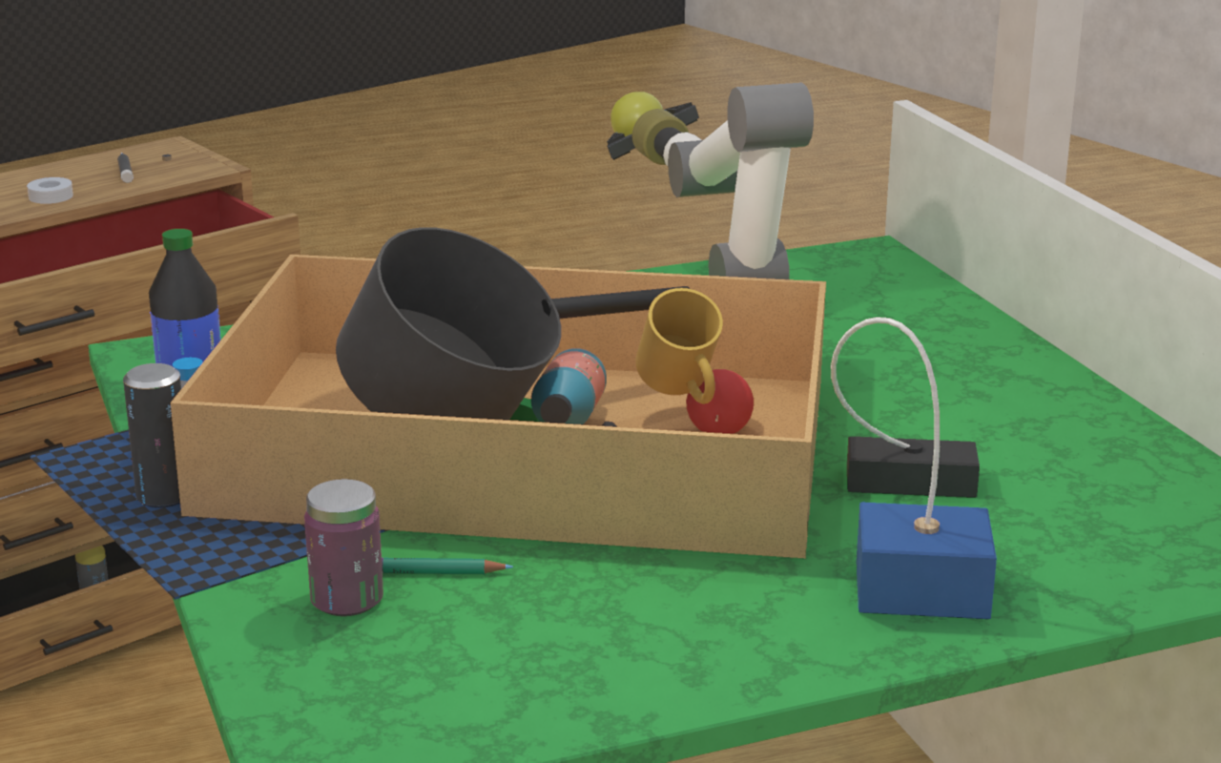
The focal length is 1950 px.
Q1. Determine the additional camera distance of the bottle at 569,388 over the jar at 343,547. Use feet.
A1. 0.9 ft behind.

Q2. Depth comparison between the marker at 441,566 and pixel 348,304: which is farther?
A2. Pixel 348,304 lies farther out.

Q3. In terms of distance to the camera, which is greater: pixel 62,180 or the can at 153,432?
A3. Pixel 62,180.

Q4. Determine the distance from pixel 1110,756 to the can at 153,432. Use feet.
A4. ~3.9 ft

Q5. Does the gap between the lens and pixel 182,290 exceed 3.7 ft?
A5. yes

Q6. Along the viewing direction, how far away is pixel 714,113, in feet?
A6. About 18.3 ft from the camera.

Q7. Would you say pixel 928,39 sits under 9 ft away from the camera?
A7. no

